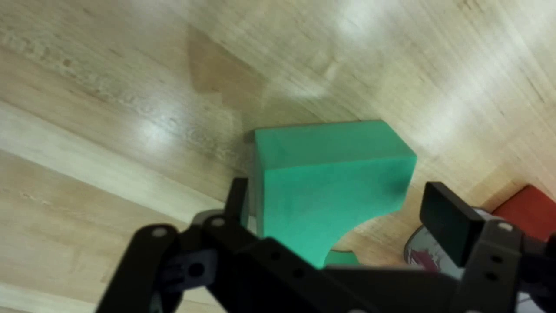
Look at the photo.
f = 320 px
The point at [463, 38] sits 0.162 m from the camera.
Checking the point at [235, 226] against the point at [160, 115], the farther from the camera turns out to be the point at [160, 115].
The distance of the point at [325, 217] from the point at [463, 38] is about 0.115 m.
